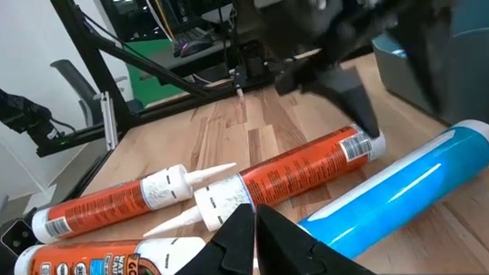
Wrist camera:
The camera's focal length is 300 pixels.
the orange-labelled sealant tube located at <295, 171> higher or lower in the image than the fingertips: Higher.
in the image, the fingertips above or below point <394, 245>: Above.
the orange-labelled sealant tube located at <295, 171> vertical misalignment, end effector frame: 0.064 meters down.
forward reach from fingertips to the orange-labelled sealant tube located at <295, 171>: 0.203 meters.
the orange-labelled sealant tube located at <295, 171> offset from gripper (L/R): 0.061 meters to the right.
